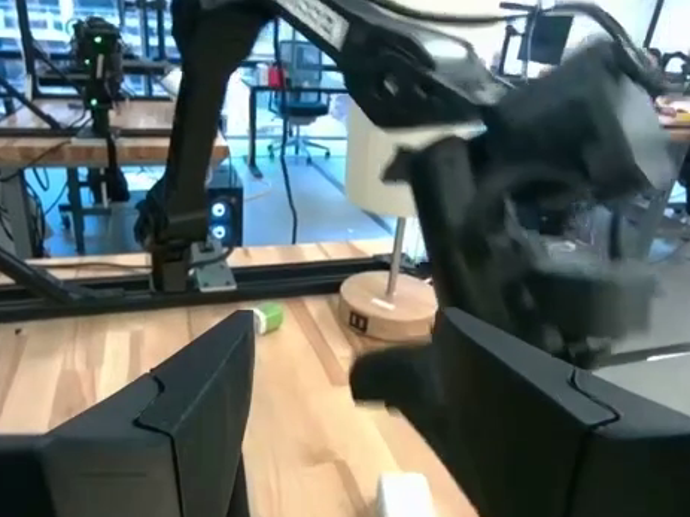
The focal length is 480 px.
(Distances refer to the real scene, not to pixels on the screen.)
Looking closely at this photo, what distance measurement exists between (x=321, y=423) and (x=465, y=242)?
0.937 feet

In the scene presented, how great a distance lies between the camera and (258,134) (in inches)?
174.51

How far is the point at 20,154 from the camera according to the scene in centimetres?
136.7

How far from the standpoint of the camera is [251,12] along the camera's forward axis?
0.421 m

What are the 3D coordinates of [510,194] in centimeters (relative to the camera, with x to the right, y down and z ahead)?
(8.8, -3.4, 26.7)

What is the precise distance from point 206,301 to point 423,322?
0.293 meters

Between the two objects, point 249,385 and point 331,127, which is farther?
point 331,127

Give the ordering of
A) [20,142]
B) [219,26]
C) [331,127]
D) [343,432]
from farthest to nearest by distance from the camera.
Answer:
1. [331,127]
2. [20,142]
3. [343,432]
4. [219,26]

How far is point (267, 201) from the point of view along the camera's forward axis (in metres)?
3.583

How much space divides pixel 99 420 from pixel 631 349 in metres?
2.582

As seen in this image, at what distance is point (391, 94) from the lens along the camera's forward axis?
285 millimetres

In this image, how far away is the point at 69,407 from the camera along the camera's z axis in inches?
18.17

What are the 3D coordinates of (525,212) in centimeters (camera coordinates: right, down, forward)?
(9.8, -2.5, 27.2)

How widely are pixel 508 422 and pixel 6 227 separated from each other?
1841 mm

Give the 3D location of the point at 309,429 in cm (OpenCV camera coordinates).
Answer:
(-3.5, 16.6, 47.1)

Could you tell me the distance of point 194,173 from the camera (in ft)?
1.799

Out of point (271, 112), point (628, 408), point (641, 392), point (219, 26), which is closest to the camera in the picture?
point (628, 408)

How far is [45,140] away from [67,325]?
112.4 cm

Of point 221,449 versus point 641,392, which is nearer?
point 221,449

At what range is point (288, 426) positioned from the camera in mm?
472

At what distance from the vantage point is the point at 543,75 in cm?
25.2

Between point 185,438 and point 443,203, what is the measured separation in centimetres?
23.5

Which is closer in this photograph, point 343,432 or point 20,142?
point 343,432
